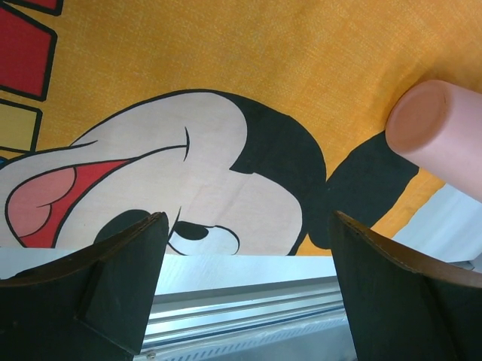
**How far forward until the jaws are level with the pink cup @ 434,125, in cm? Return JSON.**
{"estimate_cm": 8.9}

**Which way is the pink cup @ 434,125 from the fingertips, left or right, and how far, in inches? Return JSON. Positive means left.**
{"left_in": -5.4}

